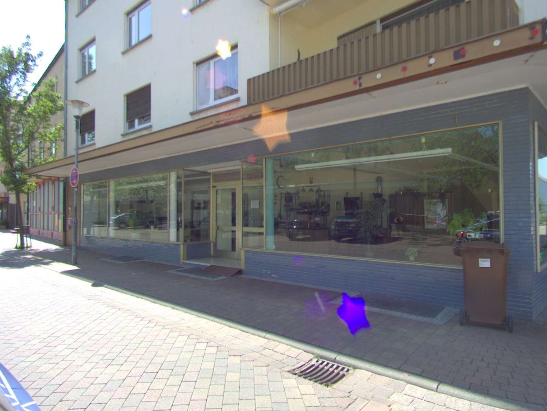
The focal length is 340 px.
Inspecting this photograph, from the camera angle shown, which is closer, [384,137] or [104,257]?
[384,137]

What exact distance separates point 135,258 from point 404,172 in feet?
28.9

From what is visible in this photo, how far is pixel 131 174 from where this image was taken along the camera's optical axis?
1145 centimetres

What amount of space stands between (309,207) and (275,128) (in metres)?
5.98

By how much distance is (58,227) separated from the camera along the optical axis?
18.5 metres

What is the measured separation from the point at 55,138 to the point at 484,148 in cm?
1793

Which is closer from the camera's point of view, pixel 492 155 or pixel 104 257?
pixel 492 155

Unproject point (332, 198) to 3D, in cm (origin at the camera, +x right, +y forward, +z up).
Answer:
(217, 1257, 24)

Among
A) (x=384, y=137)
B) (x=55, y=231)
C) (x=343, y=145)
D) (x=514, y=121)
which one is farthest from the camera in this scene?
(x=55, y=231)

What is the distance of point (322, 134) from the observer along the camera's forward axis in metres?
6.77

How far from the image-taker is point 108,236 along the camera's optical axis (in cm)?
1258

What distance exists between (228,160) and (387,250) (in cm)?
511

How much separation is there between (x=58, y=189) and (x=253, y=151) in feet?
50.7

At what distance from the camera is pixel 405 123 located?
570 cm

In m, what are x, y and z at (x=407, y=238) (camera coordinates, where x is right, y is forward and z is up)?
(3.84, 9.83, -0.91)

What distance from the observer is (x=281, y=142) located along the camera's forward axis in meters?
7.40

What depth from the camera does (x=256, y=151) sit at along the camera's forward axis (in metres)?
7.80

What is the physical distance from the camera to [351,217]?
10248 millimetres

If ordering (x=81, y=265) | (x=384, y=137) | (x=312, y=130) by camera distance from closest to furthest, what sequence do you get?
(x=384, y=137) → (x=312, y=130) → (x=81, y=265)

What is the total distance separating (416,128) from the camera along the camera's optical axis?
18.3 feet

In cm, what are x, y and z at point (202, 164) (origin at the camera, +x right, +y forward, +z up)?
(-188, 906, 106)

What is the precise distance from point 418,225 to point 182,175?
25.2 ft
